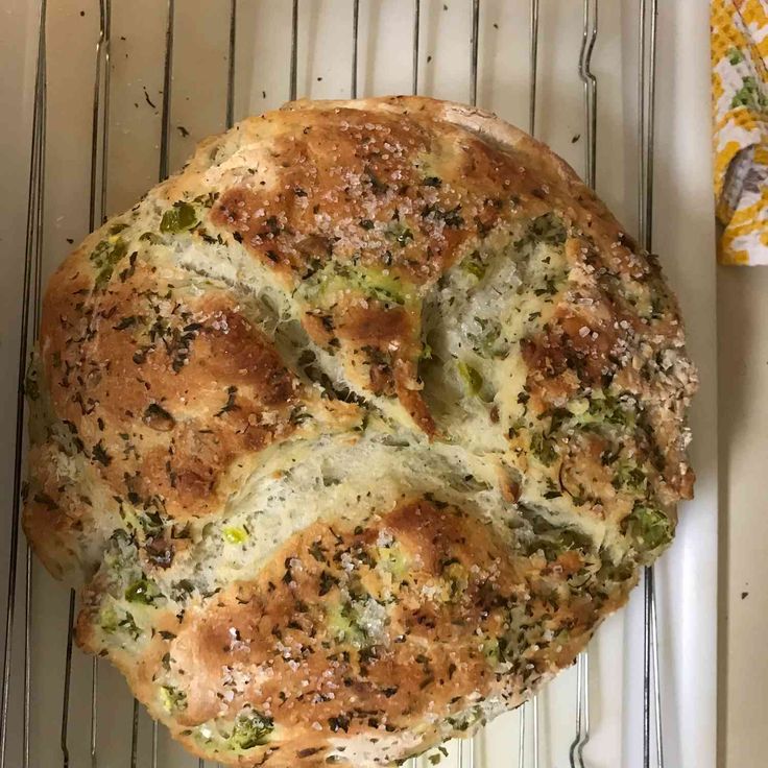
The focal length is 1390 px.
From this vantage point, how far off is the loaf of bread at <353, 432>? Report lengths in cm.
47.3 centimetres
Work out how far the point at <135, 287> is from the camera's viewpoint. Report lengths in cm.
47.9 centimetres
From this vantage point, how far off is the point at <654, 416>? Report lengths in cm.
49.2 centimetres
Distance of the point at <429, 384> from the lens? Report lengths in cm.
48.1 centimetres
What's the z-distance of the point at <349, 413> from the camera? Report lengths in cm.
46.6 centimetres
how far is the point at <135, 287> from the loaf of bread at <353, 432> in real life
Report lengths in cm.
9.0 centimetres
